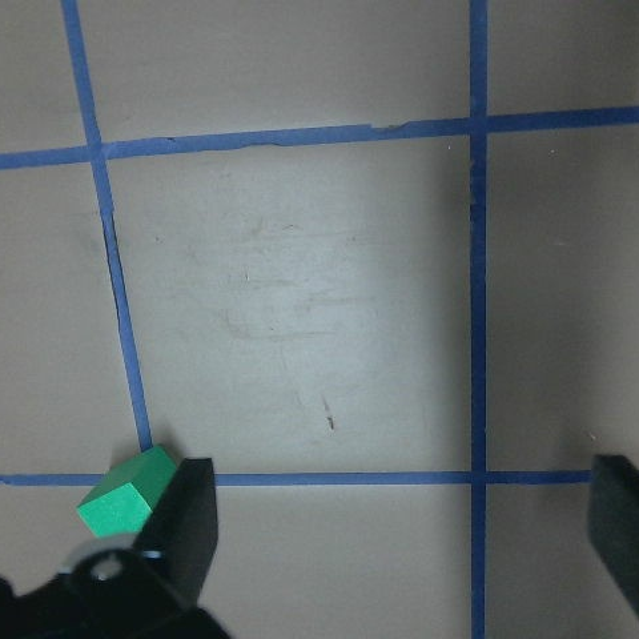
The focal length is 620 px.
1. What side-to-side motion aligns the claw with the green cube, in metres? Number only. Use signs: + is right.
-0.171
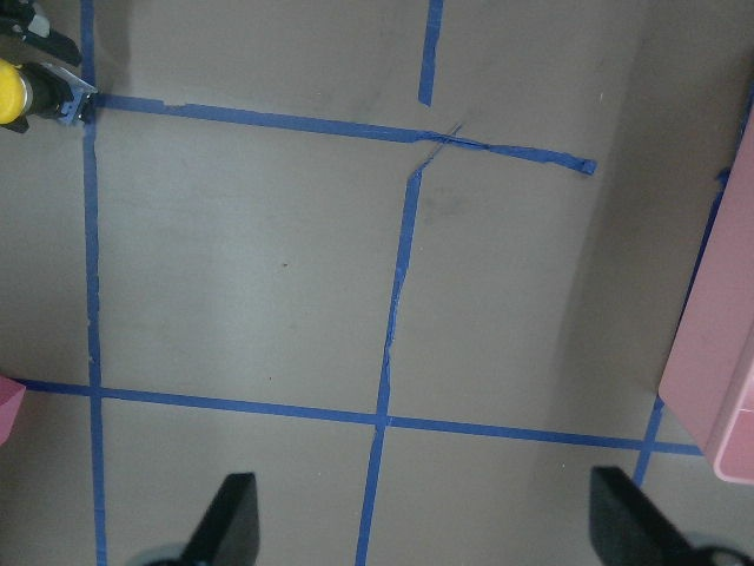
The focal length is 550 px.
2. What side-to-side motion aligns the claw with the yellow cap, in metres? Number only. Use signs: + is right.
-0.229
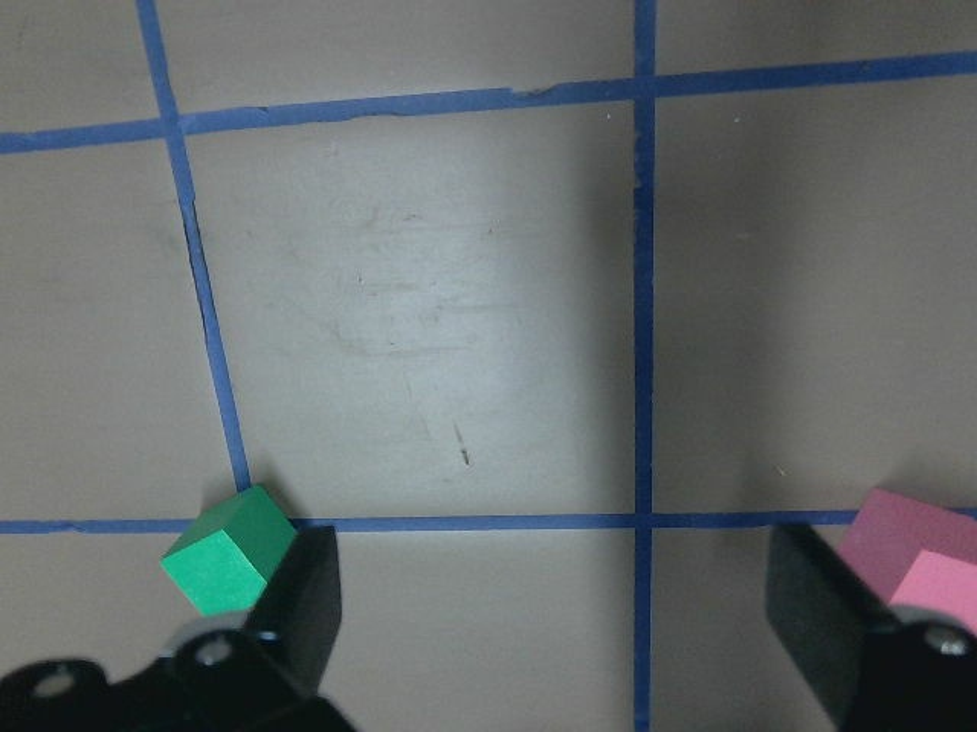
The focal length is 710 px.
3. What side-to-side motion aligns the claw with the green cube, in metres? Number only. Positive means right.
-0.168
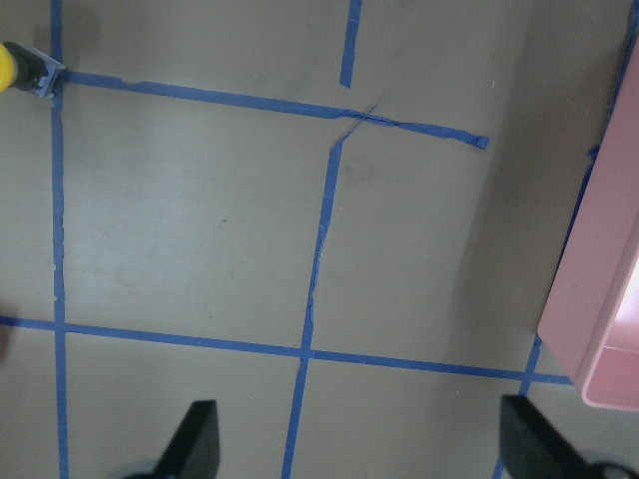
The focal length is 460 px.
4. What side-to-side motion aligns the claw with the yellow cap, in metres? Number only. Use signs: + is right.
-0.231
